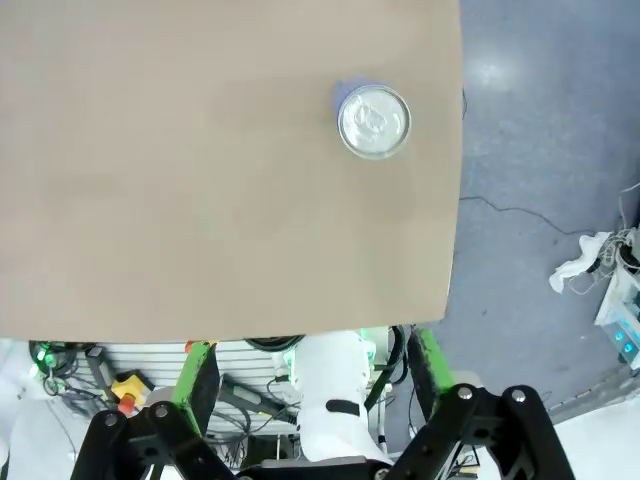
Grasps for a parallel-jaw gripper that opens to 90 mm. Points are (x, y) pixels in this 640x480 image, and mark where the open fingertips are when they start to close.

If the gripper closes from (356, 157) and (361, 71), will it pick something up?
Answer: Yes

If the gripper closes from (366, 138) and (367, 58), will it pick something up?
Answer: No

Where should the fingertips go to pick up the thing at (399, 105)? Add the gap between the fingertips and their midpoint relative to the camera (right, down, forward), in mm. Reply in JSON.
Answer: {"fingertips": [[333, 146], [404, 86]], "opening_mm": 74, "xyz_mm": [39, -102, 265]}

